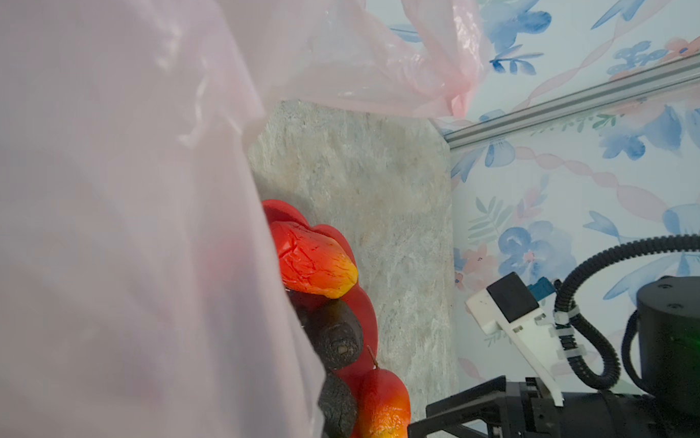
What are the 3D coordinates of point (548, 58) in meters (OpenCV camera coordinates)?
(0.337, -0.256, 0.665)

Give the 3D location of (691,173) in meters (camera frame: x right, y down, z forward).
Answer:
(0.569, -0.067, 0.656)

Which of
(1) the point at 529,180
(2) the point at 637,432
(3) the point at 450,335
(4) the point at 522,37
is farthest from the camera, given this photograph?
(1) the point at 529,180

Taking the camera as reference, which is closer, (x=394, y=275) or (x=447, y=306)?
(x=394, y=275)

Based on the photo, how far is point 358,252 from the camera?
0.451 meters

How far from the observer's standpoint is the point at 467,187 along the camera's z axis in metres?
0.864

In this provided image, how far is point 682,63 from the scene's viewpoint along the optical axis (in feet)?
2.213

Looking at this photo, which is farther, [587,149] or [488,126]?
[488,126]

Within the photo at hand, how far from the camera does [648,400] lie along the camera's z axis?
0.770 feet

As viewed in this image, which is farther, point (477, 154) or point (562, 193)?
point (477, 154)

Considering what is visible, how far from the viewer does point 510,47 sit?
641 millimetres

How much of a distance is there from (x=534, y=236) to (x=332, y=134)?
53.3 cm

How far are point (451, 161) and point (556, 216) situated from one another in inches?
10.23

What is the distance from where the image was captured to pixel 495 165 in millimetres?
840

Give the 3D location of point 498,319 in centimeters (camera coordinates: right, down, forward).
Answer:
(11.3, 7.4, 27.4)

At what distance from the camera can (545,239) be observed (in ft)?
2.456

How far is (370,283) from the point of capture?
469 millimetres

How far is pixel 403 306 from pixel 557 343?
306 millimetres

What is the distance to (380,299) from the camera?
1.596ft

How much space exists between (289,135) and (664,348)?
1.076 feet

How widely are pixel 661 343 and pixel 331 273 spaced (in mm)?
207

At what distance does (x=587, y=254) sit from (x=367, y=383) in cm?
58.2

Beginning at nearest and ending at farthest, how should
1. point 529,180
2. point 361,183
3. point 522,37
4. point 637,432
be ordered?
point 637,432
point 361,183
point 522,37
point 529,180
